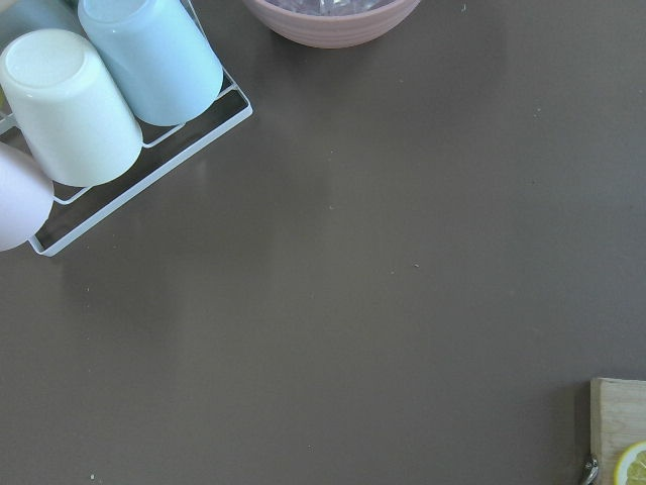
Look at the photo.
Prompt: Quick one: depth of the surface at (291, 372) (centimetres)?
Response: 39.3 cm

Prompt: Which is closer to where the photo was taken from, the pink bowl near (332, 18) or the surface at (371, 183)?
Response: The pink bowl near (332, 18)

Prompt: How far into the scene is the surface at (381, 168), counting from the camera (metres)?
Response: 0.423 m

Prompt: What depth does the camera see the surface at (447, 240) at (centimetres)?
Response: 41.0 cm

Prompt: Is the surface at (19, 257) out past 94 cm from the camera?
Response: No

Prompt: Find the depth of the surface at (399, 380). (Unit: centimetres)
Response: 39.0 cm

